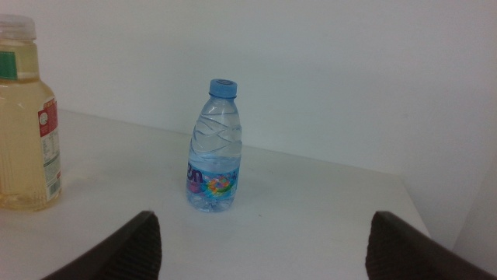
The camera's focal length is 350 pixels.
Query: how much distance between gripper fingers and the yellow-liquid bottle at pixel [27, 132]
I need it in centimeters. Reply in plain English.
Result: roughly 34.4 cm
